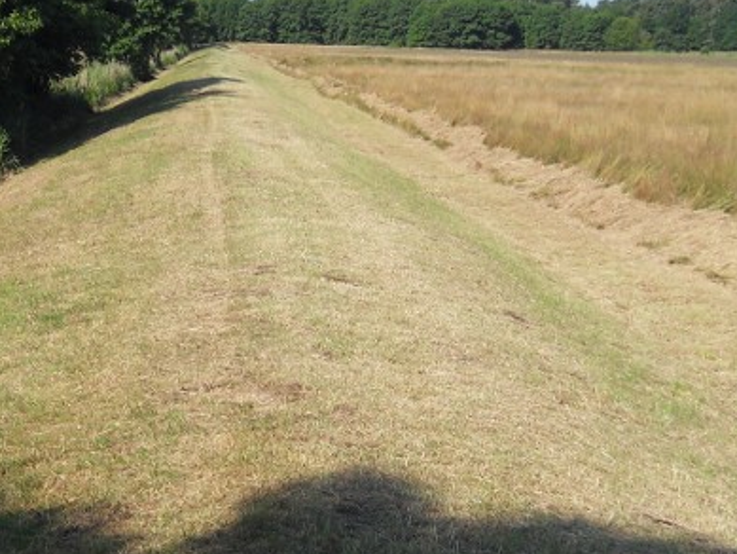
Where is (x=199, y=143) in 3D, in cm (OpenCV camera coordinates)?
(-297, -233, 1768)

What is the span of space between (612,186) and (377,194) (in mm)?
4622

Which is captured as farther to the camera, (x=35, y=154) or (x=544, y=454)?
(x=35, y=154)

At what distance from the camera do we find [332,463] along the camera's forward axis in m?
5.10

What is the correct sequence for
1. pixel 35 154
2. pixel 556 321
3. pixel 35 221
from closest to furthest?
1. pixel 556 321
2. pixel 35 221
3. pixel 35 154

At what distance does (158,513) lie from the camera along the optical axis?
15.1 feet

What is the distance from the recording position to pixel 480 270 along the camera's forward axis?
11.1 meters

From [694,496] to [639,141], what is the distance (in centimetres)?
1484

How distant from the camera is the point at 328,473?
16.3 ft

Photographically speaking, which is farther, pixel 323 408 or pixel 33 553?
pixel 323 408

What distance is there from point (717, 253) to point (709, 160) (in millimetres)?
4183

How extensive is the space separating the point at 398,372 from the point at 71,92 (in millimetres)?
23888

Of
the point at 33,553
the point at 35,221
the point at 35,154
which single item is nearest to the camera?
the point at 33,553

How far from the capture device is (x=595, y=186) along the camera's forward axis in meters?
18.0

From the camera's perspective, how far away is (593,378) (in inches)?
309

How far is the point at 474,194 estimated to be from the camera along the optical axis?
19.1 m

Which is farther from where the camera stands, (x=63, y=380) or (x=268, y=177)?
(x=268, y=177)

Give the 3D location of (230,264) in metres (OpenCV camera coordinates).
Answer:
(-1.30, -0.11, 9.40)

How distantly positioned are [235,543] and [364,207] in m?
9.33

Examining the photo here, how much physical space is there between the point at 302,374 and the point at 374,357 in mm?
768

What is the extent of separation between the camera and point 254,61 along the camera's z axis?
227 ft

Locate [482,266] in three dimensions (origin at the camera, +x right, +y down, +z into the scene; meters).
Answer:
(1.21, -0.10, 11.37)

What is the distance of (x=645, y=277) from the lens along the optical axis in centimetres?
1271
